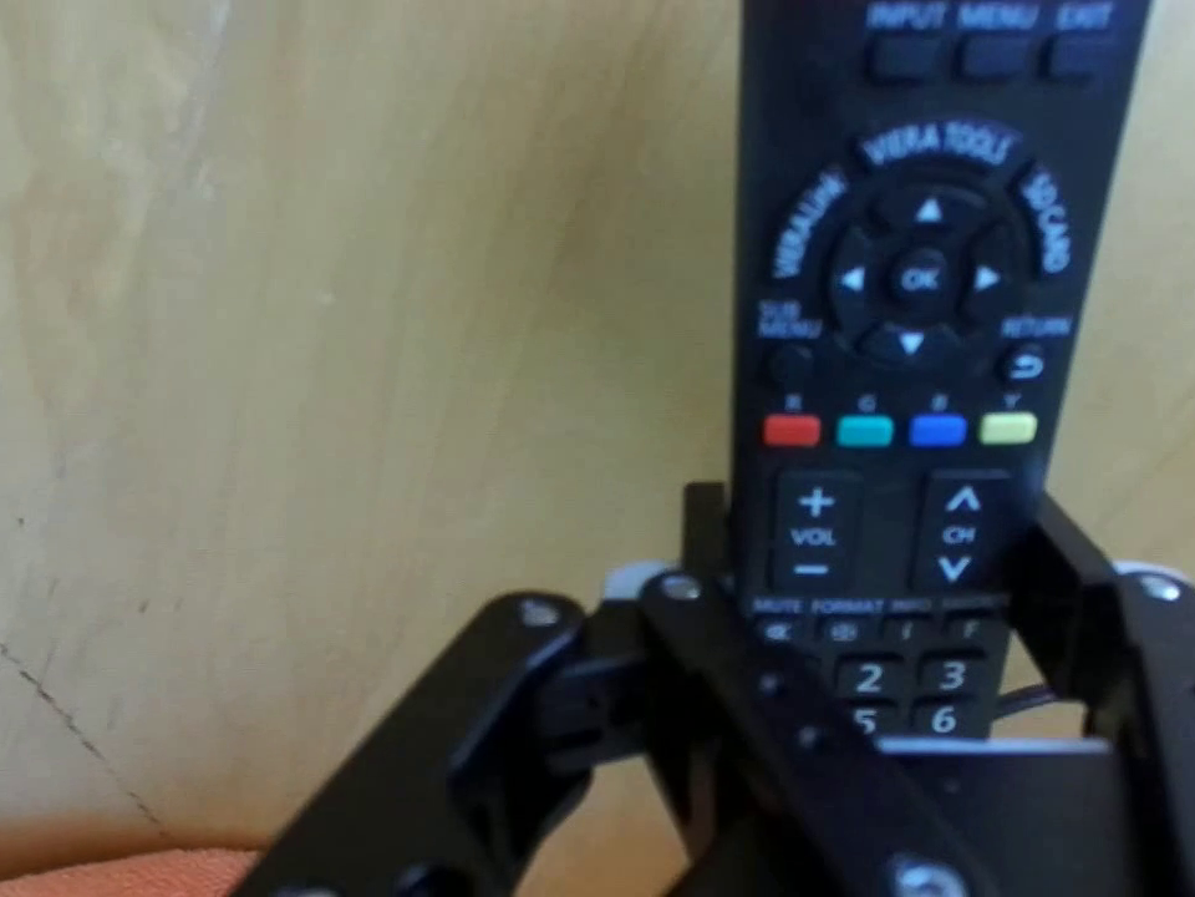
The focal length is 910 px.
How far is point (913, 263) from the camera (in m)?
0.122
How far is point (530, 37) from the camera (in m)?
0.161
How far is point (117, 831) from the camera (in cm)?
23.4
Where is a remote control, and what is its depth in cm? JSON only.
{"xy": [936, 110], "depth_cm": 11.4}
